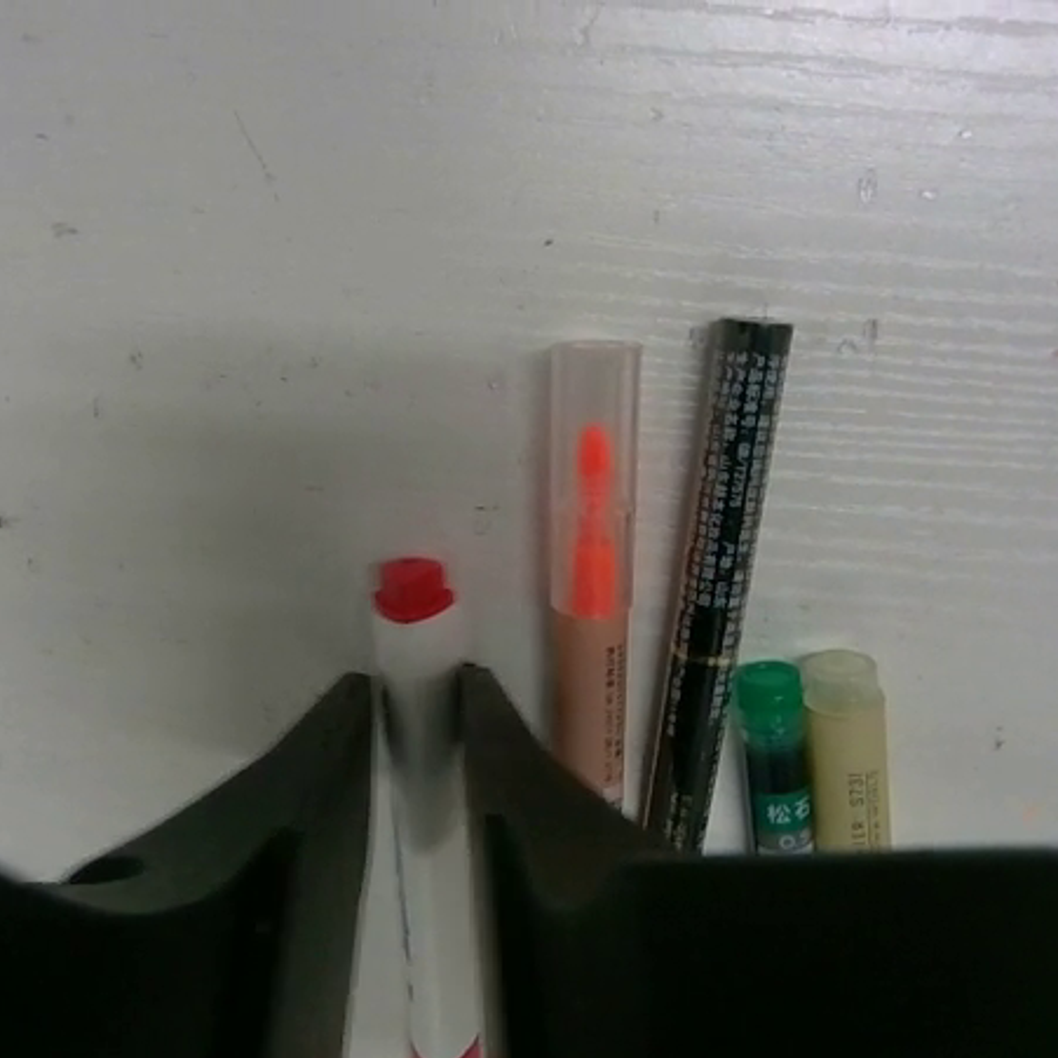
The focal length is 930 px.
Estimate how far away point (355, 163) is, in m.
0.13
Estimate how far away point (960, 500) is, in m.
0.13
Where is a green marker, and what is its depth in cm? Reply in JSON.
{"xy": [772, 756], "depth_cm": 14.2}
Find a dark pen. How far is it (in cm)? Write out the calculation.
Location: (726, 540)
Edge pixels: (674, 578), (746, 590)
Apparent size = sqrt((746 - 674)^2 + (590 - 578)^2) = 73 px
True size ≈ 1.0 cm
Depth = focal length * true size / apparent size = 930 * 1.0 / 73 = 12.7 cm
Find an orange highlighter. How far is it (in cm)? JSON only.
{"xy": [587, 566], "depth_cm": 13.6}
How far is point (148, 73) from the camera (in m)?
0.13
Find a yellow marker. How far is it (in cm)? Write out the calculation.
Location: (843, 742)
Edge pixels: (807, 754), (884, 747)
Apparent size = sqrt((884 - 807)^2 + (754 - 747)^2) = 77 px
True size ≈ 1.2 cm
Depth = focal length * true size / apparent size = 930 * 1.2 / 77 = 14.5 cm
